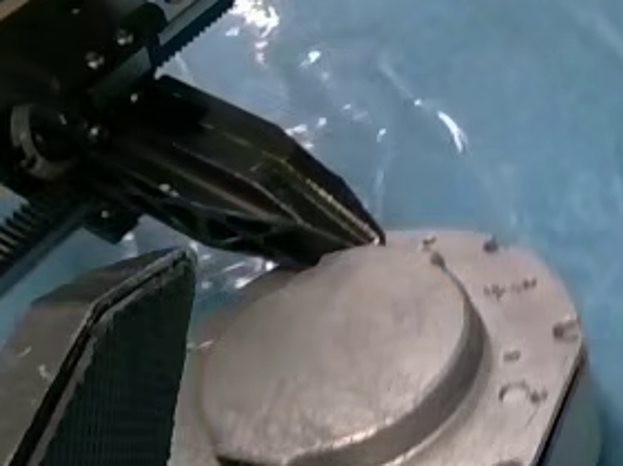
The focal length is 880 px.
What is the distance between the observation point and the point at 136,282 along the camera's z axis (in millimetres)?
91

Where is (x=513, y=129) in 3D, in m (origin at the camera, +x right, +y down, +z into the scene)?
(0.069, -0.035, 0.294)

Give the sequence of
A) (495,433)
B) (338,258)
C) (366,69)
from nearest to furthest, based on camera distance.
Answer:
(495,433) < (338,258) < (366,69)

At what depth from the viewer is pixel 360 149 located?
31.1cm

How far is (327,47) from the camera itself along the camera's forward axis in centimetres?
37.2

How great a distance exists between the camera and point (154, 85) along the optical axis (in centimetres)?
22.0

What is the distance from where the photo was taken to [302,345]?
0.171 m

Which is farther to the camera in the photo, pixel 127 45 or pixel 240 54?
pixel 240 54

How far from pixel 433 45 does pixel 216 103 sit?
0.154 m

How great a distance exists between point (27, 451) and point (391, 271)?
11.8 cm

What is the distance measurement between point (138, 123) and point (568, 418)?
4.70 inches

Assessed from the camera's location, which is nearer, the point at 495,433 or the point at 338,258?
the point at 495,433

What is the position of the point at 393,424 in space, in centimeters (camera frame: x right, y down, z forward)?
(1.4, 3.2, 15.0)

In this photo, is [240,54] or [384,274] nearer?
[384,274]

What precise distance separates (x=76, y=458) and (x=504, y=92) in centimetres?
26.4

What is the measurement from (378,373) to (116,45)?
0.327 feet

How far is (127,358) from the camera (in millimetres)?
83

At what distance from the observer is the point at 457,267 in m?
0.186

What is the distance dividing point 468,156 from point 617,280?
0.249 feet

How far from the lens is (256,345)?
17.5cm

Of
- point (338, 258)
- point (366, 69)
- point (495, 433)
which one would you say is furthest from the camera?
point (366, 69)

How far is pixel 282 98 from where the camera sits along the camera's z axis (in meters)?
0.352

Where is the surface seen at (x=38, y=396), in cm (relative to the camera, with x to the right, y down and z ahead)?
(-2.1, 1.3, 7.1)
